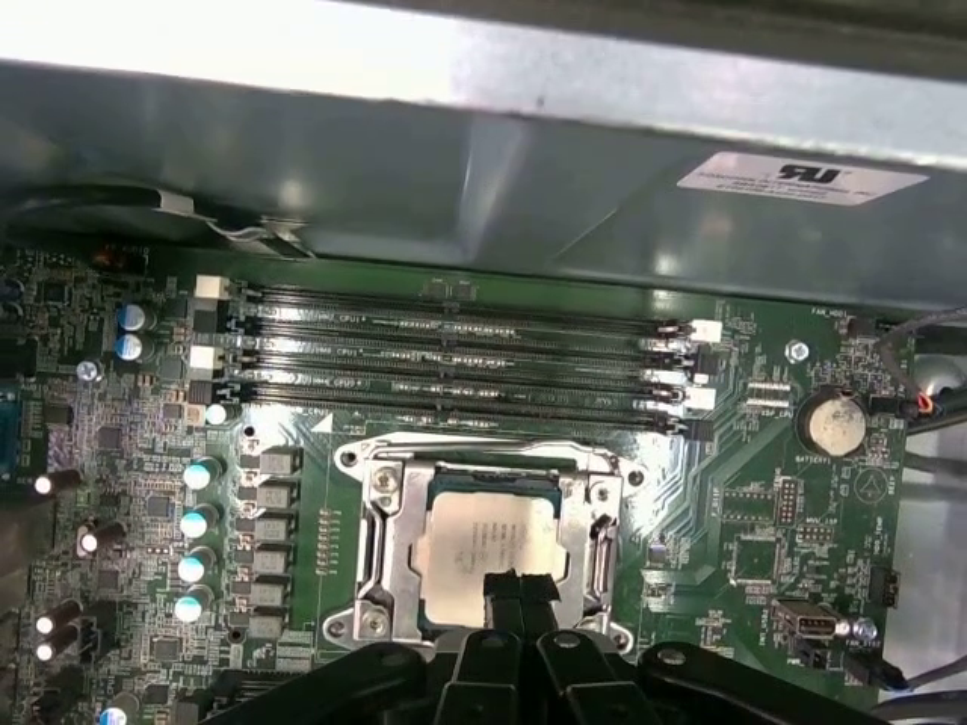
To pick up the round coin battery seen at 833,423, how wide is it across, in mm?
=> ~24 mm
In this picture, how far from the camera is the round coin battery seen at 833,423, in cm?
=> ~20.0 cm
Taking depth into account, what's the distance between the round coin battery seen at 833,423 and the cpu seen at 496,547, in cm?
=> ~12.1 cm
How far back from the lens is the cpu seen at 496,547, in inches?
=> ~7.5 in
